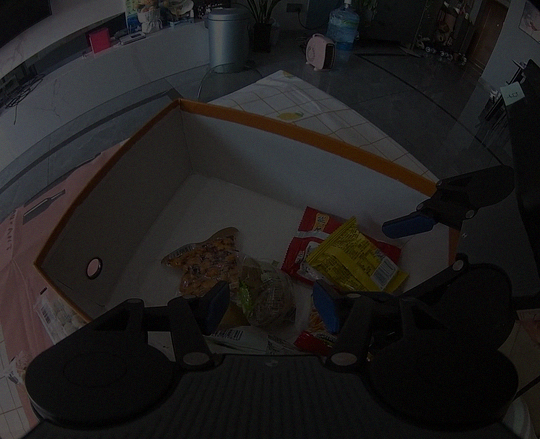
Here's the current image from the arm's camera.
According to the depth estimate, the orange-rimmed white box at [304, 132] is 21.4 centimeters from the camera.
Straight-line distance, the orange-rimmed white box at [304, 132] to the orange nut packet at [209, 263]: 15.0 centimeters.
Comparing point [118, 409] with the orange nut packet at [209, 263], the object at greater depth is the orange nut packet at [209, 263].
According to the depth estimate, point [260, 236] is 28.0 centimeters from the camera.
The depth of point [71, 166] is 85.9 centimeters.
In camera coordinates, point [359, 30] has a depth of 174.8 centimeters.
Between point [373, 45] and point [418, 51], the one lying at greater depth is point [418, 51].
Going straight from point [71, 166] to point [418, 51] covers 397.1 centimeters.
